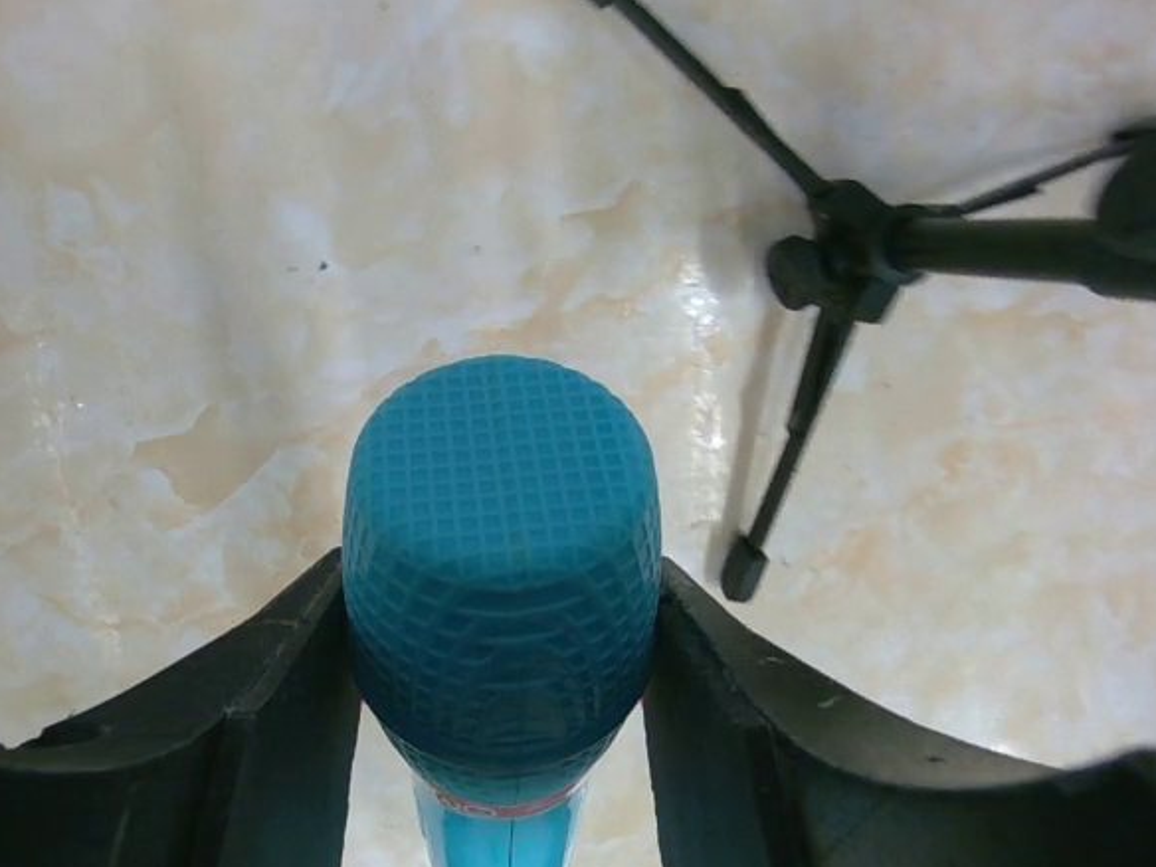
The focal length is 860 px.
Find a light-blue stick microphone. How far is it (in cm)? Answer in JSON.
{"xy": [499, 487], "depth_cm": 9.7}
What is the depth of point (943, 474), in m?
0.310
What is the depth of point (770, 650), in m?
0.100
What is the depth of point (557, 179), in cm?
26.2
